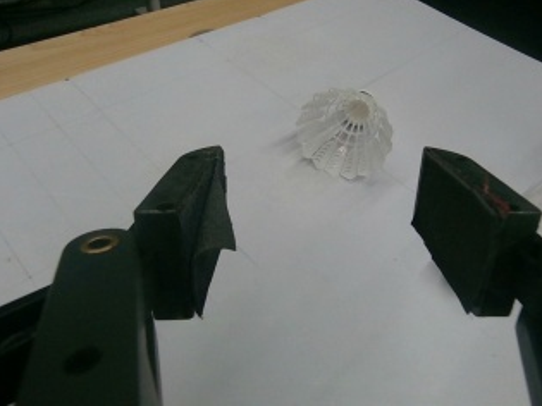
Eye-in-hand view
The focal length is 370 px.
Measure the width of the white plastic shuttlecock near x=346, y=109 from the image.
Looks like 6.3 cm.
